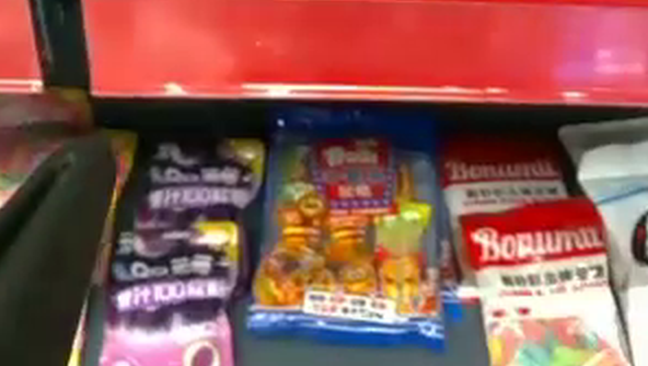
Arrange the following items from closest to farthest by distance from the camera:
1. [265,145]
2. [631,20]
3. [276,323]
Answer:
1. [631,20]
2. [276,323]
3. [265,145]

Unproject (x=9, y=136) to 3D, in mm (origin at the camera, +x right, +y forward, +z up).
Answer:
(-300, 690, 43)

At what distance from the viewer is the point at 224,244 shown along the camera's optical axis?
621 mm

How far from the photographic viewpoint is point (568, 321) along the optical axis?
583 mm

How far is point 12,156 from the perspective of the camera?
678 millimetres

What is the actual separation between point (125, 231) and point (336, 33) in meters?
0.442

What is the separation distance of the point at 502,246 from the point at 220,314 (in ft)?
0.794

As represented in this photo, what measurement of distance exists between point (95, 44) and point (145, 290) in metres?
0.383

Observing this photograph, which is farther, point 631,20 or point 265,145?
point 265,145

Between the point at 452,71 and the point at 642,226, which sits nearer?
the point at 452,71

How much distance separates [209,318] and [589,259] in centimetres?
31.8

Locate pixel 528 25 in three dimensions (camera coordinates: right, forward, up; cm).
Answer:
(6.9, 24.2, 5.3)

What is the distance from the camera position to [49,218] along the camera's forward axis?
10.2 cm

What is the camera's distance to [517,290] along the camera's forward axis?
1.923 feet

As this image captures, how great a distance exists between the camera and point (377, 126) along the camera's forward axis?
683 millimetres

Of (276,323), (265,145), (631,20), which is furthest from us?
(265,145)

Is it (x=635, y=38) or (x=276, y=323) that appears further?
(x=276, y=323)

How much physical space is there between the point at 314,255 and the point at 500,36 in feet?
1.247

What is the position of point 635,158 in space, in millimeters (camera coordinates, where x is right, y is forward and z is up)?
(282, 643, 21)

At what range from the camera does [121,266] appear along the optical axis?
0.614m

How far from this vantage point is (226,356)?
0.566 metres

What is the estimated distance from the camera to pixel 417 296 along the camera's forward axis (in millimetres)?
585

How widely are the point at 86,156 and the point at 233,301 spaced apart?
0.496 metres
